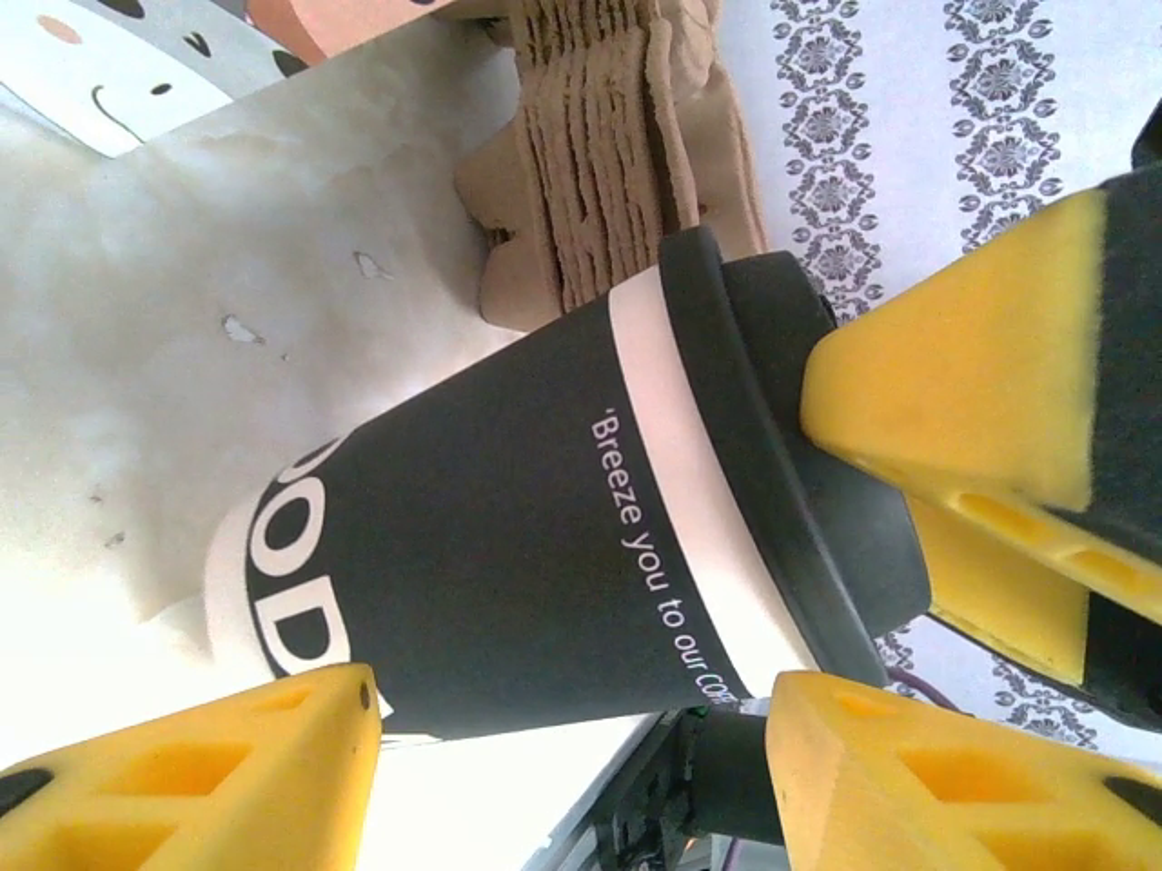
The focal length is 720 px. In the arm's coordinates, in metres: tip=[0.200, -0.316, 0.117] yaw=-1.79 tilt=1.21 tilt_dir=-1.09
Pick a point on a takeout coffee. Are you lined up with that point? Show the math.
Takeout coffee: pixel (527, 527)
Where the gripper would land if lowered vertically: (103, 658)
Gap right in the image ~ 0.004 m
Gap up in the image ~ 0.023 m
Image right, in the arm's axes = (cos(yaw), sin(yaw)) = (cos(-1.79), sin(-1.79)) = (-0.217, -0.976)
Image up, in the arm's axes = (-sin(yaw), cos(yaw)) = (0.976, -0.217)
Move = gap right * image right + gap up * image up = 0.004 * (-0.217, -0.976) + 0.023 * (0.976, -0.217) = (0.022, -0.009) m
Goal = tip + move = (0.200, -0.316) + (0.022, -0.009) = (0.222, -0.325) m
Distance to move = sqrt(0.022**2 + (-0.009)**2) = 0.024 m
Lined up (within 0.02 m)? 0.024 >= 0.02, so no
